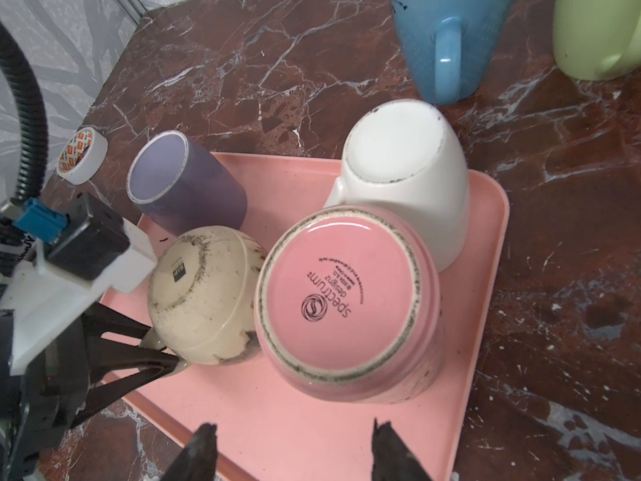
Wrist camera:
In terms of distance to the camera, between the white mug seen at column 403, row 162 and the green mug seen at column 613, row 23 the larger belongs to the green mug.
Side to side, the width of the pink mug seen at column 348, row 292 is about 3.2 in.
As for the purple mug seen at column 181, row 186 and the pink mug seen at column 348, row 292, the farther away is the purple mug.
